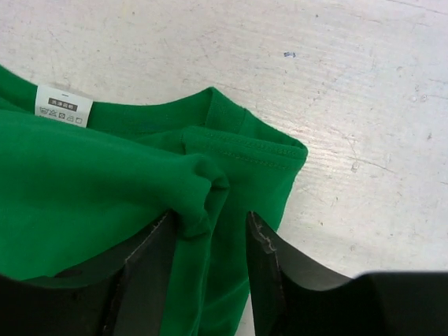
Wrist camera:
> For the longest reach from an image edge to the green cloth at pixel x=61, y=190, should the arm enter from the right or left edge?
right
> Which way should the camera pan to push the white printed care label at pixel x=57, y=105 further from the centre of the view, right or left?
right
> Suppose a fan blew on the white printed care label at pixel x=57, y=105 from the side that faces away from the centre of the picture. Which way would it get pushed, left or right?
right
